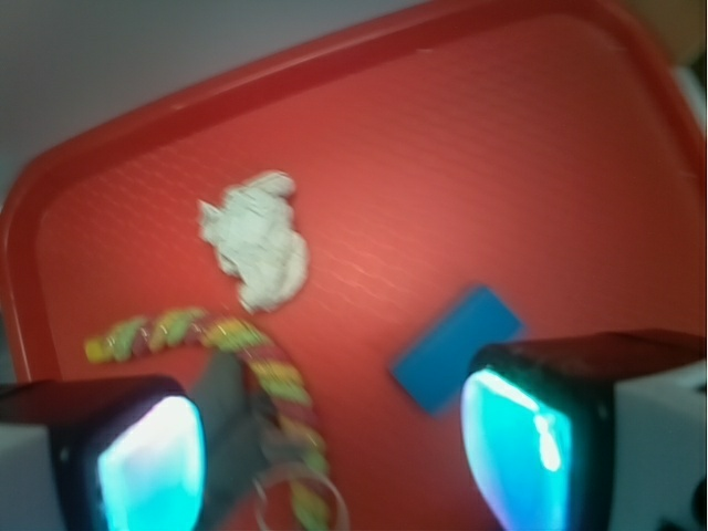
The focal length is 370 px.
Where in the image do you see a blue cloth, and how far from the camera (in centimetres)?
Not visible.
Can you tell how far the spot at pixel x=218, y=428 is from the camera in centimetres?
15.7
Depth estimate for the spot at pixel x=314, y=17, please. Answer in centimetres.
19.9
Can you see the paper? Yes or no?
Yes.
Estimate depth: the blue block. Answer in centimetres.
16.9
